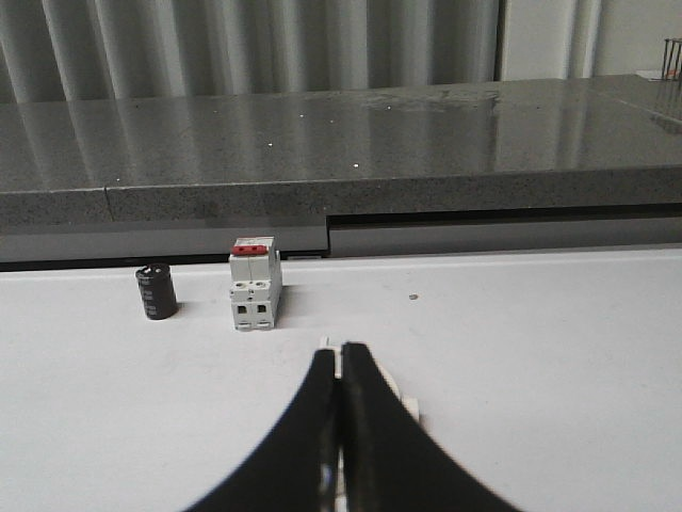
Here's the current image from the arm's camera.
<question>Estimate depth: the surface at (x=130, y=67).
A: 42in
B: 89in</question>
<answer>A</answer>
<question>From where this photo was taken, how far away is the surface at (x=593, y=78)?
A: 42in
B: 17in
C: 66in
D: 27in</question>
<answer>A</answer>
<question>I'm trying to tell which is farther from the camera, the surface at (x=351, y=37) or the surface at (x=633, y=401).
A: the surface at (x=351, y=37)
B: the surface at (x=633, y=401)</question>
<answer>A</answer>
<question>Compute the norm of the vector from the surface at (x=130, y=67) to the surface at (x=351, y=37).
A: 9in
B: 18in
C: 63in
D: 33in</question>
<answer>B</answer>
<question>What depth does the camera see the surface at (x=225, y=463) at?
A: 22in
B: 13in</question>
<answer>B</answer>
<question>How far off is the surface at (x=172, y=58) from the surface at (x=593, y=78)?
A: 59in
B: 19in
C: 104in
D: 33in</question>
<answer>D</answer>
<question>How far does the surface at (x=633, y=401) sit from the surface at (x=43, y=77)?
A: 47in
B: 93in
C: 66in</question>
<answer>A</answer>
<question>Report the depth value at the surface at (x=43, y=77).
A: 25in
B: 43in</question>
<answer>B</answer>
